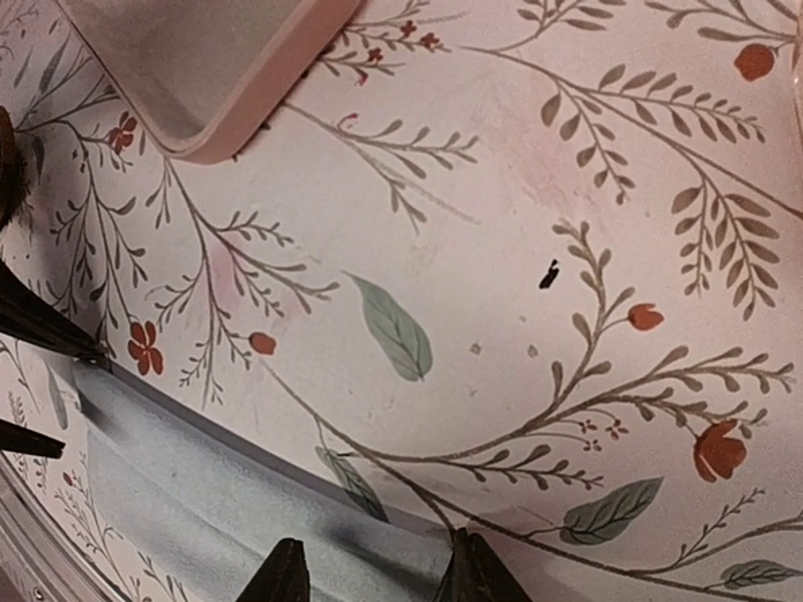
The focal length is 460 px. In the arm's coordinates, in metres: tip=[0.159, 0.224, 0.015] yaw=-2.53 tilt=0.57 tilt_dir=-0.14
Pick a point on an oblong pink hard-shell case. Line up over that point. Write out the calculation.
Oblong pink hard-shell case: at (201, 68)
Spot straight below the gripper: (392, 542)
Error right in the picture ≈ -0.054 m
Error up in the picture ≈ 0.125 m
Picture right, in the arm's axes = (cos(yaw), sin(yaw)) = (cos(-2.53), sin(-2.53)) = (-0.819, -0.574)
Picture up, in the arm's axes = (-sin(yaw), cos(yaw)) = (0.574, -0.819)
Move = error right × picture right + error up × picture up = -0.054 × (-0.819, -0.574) + 0.125 × (0.574, -0.819) = (0.116, -0.071) m
New position = tip + move = (0.159, 0.224) + (0.116, -0.071) = (0.275, 0.153) m
Length of the move = √(0.116² + (-0.071)²) = 0.136 m
Lined up before moving (within 0.02 m)? 0.136 ≥ 0.02, so no
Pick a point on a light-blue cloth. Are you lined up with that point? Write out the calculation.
Light-blue cloth: at (196, 505)
Spot straight below the gripper: (392, 542)
Error right in the picture ≈ -0.063 m
Error up in the picture ≈ -0.005 m, ignoring height (the point only appears above the landing spot because of the viewpoint)
Picture right, in the arm's axes = (cos(yaw), sin(yaw)) = (cos(-2.53), sin(-2.53)) = (-0.819, -0.574)
Picture up, in the arm's axes = (-sin(yaw), cos(yaw)) = (0.574, -0.819)
Move = error right × picture right + error up × picture up = -0.063 × (-0.819, -0.574) + (-0.005) × (0.574, -0.819) = (0.049, 0.040) m
New position = tip + move = (0.159, 0.224) + (0.049, 0.040) = (0.208, 0.264) m
Length of the move = √(0.049² + 0.040²) = 0.063 m
Lined up (within 0.02 m)? 0.063 ≥ 0.02, so no
